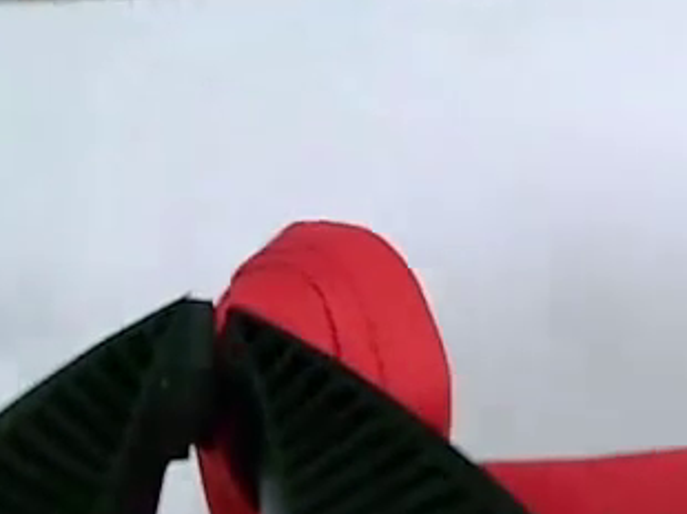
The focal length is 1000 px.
Question: what depth is point column 400, row 484 at
Answer: 9.9 centimetres

Question: what depth is point column 462, row 302 at
Answer: 32.6 centimetres

Question: what depth is point column 45, row 213 at
Answer: 34.8 centimetres

Question: what depth is point column 634, row 116 at
Answer: 35.6 centimetres

Question: what depth is point column 107, row 202 at
Answer: 34.8 centimetres

